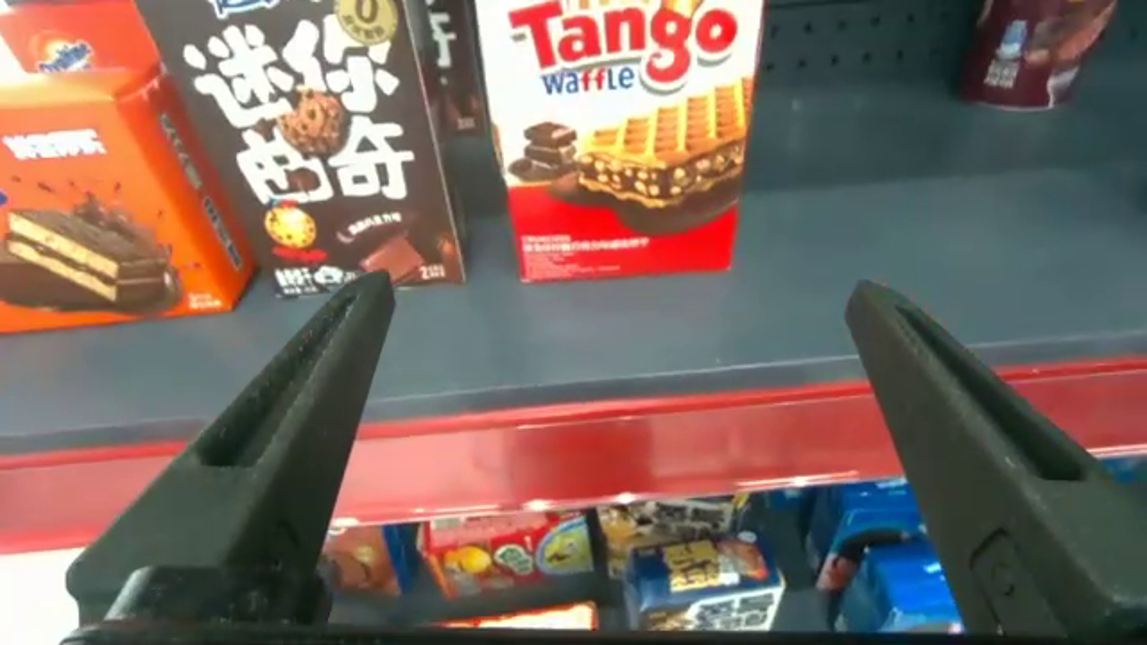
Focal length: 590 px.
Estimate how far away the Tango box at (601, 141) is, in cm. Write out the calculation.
Actual size ≈ 9.9 cm
Edge pixels: (495, 141), (748, 141)
Size in pixels = 748 − 495 = 253 px
Distance = focal length × actual size ÷ size in pixels = 590 × 9.9 ÷ 253 = 23.1 cm
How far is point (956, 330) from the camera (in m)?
0.23
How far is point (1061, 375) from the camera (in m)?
0.22
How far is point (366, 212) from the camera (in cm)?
24.7
